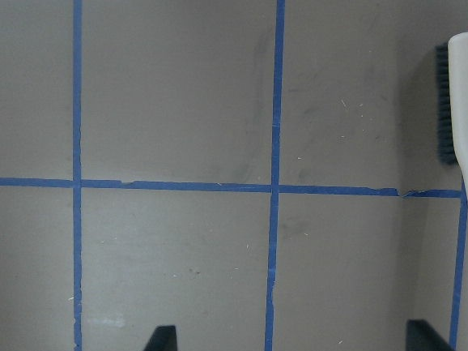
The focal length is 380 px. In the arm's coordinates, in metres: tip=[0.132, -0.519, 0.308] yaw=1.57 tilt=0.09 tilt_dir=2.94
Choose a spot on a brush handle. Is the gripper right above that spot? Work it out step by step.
Brush handle: pixel (466, 54)
Going straight down, the gripper lands at: (268, 237)
Offset right in the image ≈ 0.216 m
Offset up in the image ≈ 0.200 m
Image right, in the arm's axes = (cos(yaw), sin(yaw)) = (cos(1.57), sin(1.57)) = (0.001, 1.000)
Image up, in the arm's axes = (-sin(yaw), cos(yaw)) = (-1.000, 0.001)
Move = offset right × image right + offset up × image up = 0.216 × (0.001, 1.000) + 0.200 × (-1.000, 0.001) = (-0.200, 0.216) m
New position = tip + move = (0.132, -0.519) + (-0.200, 0.216) = (-0.068, -0.303) m
Distance to move = √((-0.200)² + 0.216²) = 0.294 m
Lined up (within 0.02 m)? 0.294 ≥ 0.02, so no
